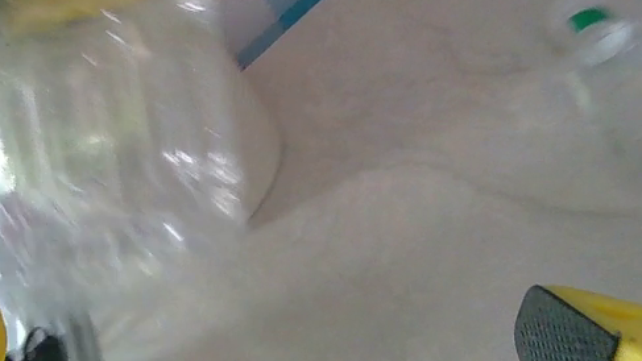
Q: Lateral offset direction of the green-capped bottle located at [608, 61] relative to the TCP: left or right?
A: right
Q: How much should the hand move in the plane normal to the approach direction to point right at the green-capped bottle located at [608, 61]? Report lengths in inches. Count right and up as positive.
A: (10.8, -2.4)
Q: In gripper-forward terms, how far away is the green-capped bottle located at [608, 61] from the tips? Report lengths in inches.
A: 12.3
